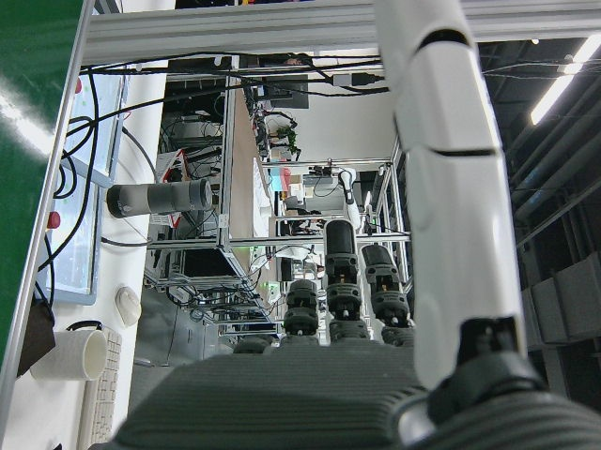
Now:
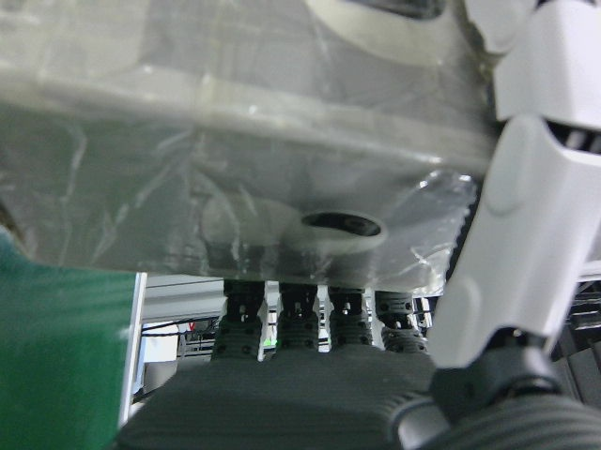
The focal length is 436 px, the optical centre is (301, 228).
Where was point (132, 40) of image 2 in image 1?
out of view
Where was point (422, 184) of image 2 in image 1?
out of view
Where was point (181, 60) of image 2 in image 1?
out of view
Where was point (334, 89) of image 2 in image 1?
out of view
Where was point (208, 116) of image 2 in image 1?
out of view
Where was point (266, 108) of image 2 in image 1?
out of view
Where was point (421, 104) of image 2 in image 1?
out of view
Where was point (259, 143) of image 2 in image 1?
out of view
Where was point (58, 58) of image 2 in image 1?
out of view
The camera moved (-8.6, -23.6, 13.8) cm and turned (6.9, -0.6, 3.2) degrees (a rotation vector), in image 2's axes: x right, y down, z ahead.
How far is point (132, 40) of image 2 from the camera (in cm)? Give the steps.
In image 1: out of view, so can't triangulate
Depth by eye ≈ 9.1 cm
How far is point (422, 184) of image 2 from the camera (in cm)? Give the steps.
In image 1: out of view, so can't triangulate
Depth by eye ≈ 10.0 cm
